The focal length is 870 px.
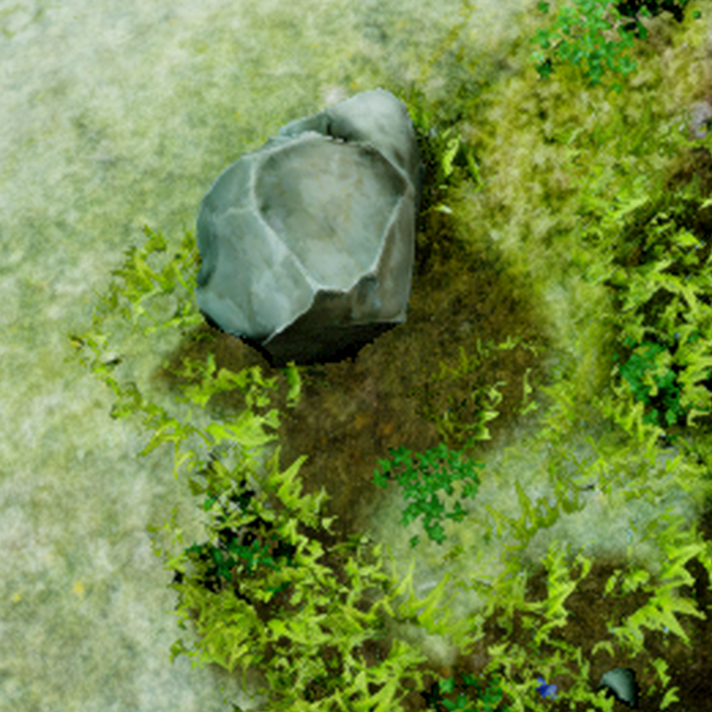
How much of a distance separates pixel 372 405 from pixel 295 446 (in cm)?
47

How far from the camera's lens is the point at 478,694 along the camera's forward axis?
426 centimetres

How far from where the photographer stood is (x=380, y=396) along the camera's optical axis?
15.6 feet

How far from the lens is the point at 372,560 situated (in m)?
4.59

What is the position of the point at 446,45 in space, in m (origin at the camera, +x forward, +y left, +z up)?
(5.18, -0.52, 1.73)

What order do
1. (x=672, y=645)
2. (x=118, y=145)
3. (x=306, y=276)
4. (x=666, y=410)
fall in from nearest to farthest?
(x=306, y=276), (x=672, y=645), (x=666, y=410), (x=118, y=145)

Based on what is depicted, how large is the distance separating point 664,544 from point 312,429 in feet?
6.47

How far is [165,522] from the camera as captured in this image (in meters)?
4.49

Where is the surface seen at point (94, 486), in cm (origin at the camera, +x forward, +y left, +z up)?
(451, 135, -70)

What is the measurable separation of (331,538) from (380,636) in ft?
2.06

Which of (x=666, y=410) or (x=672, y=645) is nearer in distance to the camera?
(x=672, y=645)

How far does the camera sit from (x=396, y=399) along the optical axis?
15.7ft

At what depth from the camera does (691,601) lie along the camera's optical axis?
4372mm

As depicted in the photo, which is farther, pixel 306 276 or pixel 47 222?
pixel 47 222

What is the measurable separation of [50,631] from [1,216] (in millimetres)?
2277

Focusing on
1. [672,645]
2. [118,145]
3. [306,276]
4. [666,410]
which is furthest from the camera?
[118,145]

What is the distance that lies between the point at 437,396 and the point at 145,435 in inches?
62.3

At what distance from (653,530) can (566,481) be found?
23.6 inches

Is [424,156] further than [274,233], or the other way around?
[424,156]

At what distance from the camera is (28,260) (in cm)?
487

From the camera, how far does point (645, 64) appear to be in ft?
16.6

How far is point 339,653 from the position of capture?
4418 millimetres

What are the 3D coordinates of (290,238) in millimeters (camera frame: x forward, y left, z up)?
(3894, 278, 486)
